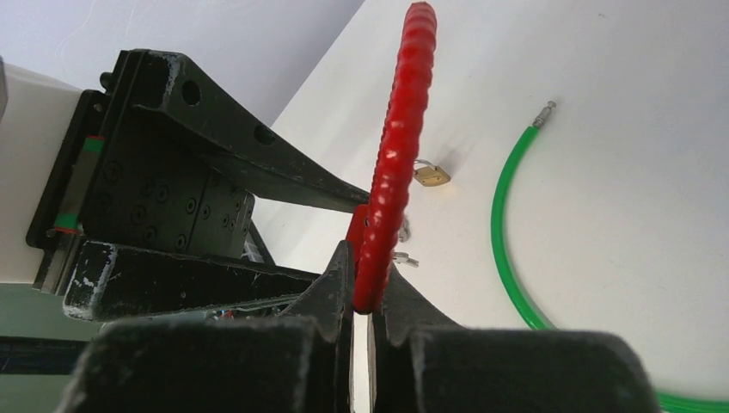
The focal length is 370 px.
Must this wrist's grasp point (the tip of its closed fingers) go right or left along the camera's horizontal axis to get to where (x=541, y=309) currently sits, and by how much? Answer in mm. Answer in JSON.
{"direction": "right", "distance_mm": 165}

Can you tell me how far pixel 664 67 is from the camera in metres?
0.355

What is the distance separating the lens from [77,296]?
9.8 centimetres

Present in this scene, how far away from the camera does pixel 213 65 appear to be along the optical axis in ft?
2.339

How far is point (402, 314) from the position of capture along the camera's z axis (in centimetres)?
7.8

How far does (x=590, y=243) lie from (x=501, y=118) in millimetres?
181

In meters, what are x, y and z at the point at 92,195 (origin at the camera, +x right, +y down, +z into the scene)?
(-0.078, -0.003, 0.104)

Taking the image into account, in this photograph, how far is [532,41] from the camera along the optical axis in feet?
1.500

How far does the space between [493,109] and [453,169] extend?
8.8 centimetres

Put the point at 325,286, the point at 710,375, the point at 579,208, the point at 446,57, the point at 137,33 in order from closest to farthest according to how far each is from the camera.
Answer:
1. the point at 325,286
2. the point at 710,375
3. the point at 579,208
4. the point at 446,57
5. the point at 137,33

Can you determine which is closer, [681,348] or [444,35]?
[681,348]

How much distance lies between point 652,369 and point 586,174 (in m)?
0.177

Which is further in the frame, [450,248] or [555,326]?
[450,248]

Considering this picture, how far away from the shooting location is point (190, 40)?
2.199 ft

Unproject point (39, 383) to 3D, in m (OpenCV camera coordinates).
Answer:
(-0.906, 0.487, 1.013)

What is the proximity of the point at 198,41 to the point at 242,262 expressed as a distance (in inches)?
26.77

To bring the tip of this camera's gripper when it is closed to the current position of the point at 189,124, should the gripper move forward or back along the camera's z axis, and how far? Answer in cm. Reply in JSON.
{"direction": "back", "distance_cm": 3.0}

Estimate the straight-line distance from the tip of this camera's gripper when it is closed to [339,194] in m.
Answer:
0.029

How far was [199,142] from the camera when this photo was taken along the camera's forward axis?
0.426 ft

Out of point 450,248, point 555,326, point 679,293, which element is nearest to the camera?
point 679,293

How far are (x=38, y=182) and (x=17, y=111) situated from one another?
0.019 metres

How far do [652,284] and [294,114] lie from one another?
62.7 centimetres

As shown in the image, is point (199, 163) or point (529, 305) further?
point (529, 305)

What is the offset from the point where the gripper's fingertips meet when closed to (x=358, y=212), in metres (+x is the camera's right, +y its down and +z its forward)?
(-0.002, -0.014, 0.013)

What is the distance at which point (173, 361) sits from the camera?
0.032 metres

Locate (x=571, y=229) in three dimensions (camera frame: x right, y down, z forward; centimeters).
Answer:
(19.6, 2.2, 35.5)

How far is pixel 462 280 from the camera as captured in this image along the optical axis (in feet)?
1.324
